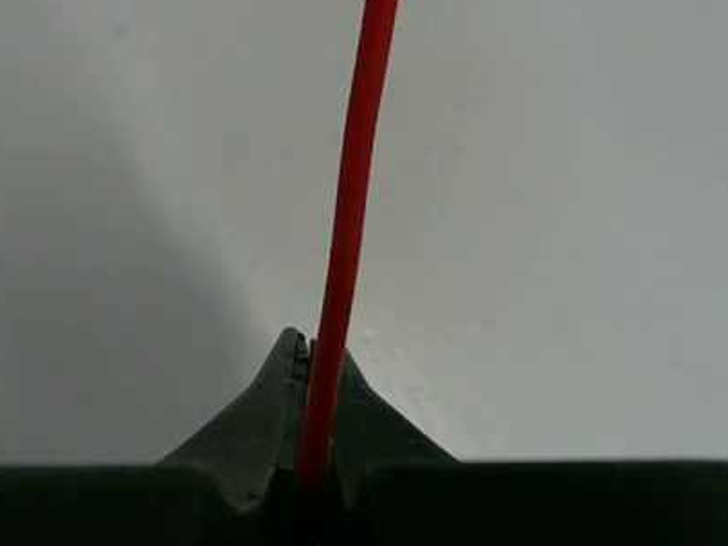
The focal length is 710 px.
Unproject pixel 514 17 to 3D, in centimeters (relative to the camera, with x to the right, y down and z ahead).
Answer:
(5.3, -9.1, 25.1)

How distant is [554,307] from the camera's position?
23.9 centimetres

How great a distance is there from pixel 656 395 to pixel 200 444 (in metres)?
0.20

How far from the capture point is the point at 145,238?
0.711 ft

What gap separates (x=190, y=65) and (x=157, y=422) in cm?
11.4

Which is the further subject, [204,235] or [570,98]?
[570,98]

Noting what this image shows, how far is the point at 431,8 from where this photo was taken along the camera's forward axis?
0.24 meters

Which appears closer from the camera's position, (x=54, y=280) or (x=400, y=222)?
(x=54, y=280)

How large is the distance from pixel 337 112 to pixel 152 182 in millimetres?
65

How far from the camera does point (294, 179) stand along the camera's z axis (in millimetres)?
228

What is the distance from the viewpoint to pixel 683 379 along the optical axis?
24.5 cm

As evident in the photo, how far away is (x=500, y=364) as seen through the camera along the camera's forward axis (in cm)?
23.3

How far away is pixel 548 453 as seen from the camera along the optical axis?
232 mm

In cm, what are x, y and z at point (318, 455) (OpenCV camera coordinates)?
(-0.6, 2.2, 8.5)

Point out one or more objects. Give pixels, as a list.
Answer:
- cable [372,71]

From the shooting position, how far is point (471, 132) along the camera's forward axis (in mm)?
242

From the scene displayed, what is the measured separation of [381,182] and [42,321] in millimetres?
114

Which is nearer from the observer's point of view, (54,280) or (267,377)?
(267,377)
